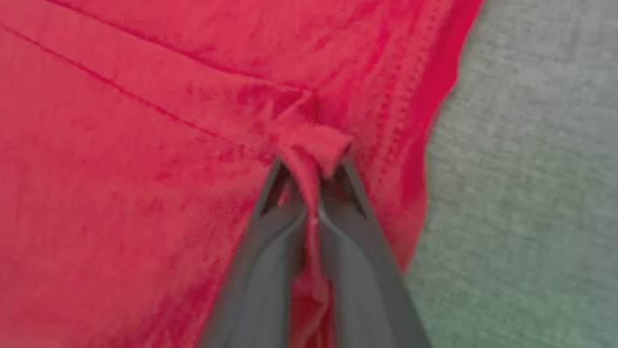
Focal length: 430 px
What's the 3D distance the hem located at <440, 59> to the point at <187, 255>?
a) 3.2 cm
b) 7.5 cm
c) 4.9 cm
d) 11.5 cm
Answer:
b
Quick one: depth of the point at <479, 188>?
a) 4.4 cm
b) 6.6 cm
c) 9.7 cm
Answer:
c
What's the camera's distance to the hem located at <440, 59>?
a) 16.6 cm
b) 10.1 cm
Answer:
b
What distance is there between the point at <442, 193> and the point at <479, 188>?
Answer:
0.8 cm.
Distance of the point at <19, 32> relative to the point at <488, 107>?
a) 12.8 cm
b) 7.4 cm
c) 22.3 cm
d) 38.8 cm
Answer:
a
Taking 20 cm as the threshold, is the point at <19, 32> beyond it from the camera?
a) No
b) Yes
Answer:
a
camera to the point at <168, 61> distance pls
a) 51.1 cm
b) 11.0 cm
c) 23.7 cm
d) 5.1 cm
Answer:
b
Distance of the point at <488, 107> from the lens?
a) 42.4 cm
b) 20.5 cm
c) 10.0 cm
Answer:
c
